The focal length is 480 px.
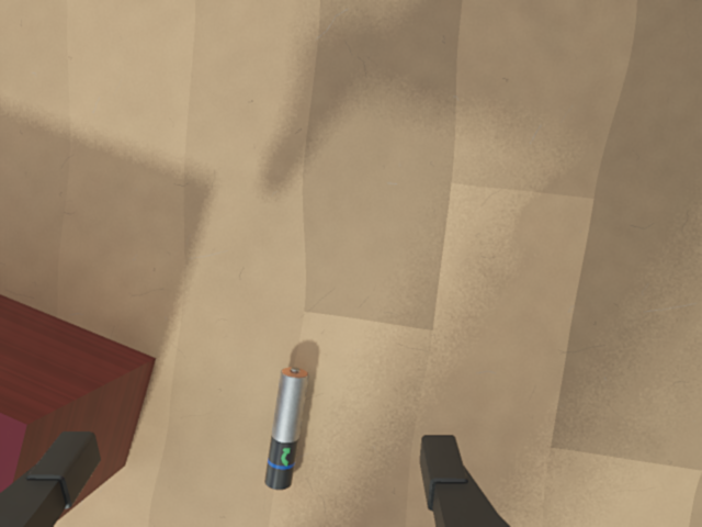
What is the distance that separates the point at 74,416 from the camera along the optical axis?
0.495 feet

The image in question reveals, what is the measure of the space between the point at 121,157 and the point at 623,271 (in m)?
0.19

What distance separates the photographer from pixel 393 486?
0.18 m

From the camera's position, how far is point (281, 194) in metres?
0.18

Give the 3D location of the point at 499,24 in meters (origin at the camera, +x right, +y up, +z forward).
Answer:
(0.049, 0.079, 0.159)

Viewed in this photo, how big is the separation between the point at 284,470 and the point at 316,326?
54mm

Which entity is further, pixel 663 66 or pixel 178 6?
pixel 178 6

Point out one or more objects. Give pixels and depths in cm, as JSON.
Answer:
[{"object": "battery", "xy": [286, 428], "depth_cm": 17.4}]

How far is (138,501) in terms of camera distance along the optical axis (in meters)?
0.20

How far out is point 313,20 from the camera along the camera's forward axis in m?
0.17

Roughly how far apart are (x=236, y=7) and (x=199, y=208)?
7.3 cm

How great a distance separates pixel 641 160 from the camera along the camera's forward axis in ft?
0.51

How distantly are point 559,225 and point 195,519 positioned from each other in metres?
0.18

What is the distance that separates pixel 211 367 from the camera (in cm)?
18.8

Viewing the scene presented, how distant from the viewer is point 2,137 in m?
0.19

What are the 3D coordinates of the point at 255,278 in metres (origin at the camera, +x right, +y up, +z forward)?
(-0.036, -0.006, 0.182)
